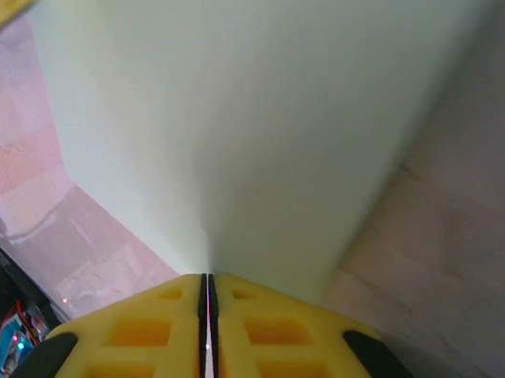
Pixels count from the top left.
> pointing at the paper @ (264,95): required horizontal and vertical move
0.8 cm right, 5.5 cm up.
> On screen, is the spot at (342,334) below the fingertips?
Yes.
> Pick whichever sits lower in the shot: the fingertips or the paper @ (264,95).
The fingertips.
